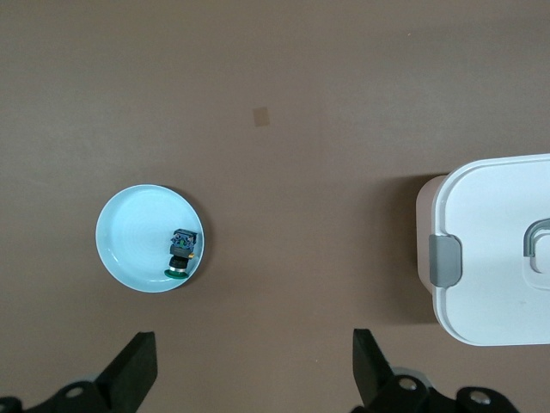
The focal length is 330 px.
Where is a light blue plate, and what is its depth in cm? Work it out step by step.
Position in the image: (138, 221)
Edge pixels: (96, 238), (203, 238)
Size in the image = 203 - 96 = 107 px
True size ≈ 18.2 cm
Depth = focal length × true size / size in the image = 330 × 18.2 / 107 = 56.1 cm
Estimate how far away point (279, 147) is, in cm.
54.8
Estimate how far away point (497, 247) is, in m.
0.405
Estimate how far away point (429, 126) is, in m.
0.535
